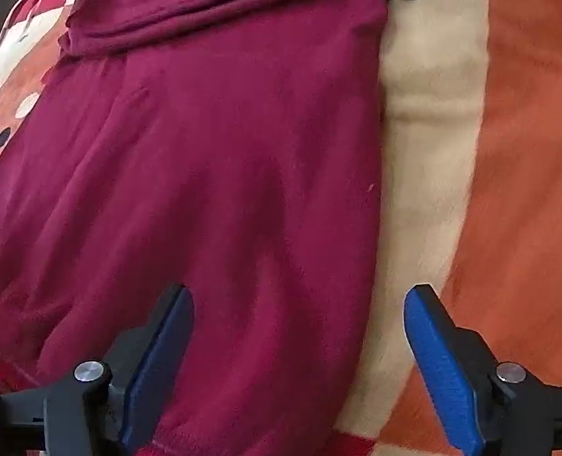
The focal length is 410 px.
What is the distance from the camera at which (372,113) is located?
0.205 meters

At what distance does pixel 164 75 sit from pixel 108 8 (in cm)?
16.5

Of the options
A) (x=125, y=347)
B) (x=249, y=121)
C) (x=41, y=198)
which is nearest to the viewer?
(x=125, y=347)

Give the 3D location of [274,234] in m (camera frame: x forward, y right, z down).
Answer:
(0.195, -0.003, 0.003)

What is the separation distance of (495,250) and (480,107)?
3.55 inches

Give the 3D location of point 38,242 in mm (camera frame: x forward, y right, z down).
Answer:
(241, -164, 14)

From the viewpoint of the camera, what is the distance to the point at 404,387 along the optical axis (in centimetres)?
14.8

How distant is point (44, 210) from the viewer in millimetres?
255

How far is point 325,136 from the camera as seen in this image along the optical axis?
20.7cm

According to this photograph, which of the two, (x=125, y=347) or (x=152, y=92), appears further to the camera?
(x=152, y=92)

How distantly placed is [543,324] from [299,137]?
152 mm

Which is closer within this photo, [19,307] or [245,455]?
[245,455]

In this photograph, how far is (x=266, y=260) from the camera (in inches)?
7.43

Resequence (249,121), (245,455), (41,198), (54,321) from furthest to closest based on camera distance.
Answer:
(41,198) → (249,121) → (54,321) → (245,455)

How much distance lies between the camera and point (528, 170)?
17.5 centimetres

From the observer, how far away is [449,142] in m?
0.199

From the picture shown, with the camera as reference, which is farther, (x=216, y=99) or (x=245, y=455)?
(x=216, y=99)

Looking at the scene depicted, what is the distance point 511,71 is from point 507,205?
3.88 inches

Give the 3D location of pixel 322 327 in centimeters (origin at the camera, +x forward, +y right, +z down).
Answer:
(16.3, 1.7, 4.1)

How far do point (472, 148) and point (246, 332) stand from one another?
144 millimetres

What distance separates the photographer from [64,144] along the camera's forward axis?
0.955ft

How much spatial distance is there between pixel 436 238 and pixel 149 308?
0.139m

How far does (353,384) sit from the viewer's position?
0.508 ft
